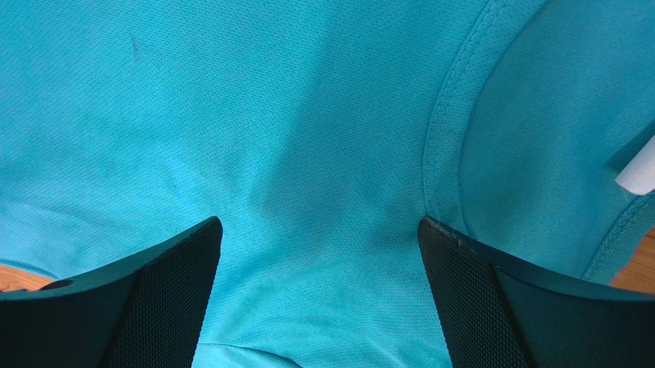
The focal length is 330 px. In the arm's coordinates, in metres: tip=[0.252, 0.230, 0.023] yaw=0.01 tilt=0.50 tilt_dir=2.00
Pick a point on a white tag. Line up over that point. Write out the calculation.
White tag: at (638, 172)
Spot straight below the gripper: (326, 210)
Error right in the picture ≈ 0.117 m
Error up in the picture ≈ 0.030 m
Picture right, in the arm's axes = (cos(yaw), sin(yaw)) = (cos(0.01), sin(0.01)) = (1.000, 0.010)
Picture up, in the arm's axes = (-sin(yaw), cos(yaw)) = (-0.010, 1.000)
Move = error right · picture right + error up · picture up = 0.117 · (1.000, 0.010) + 0.030 · (-0.010, 1.000) = (0.117, 0.031) m
Target = tip + move = (0.252, 0.230) + (0.117, 0.031) = (0.369, 0.261) m
Distance to move = √(0.117² + 0.031²) = 0.121 m
Lined up to begin with (within 0.02 m)? 0.121 ≥ 0.02, so no
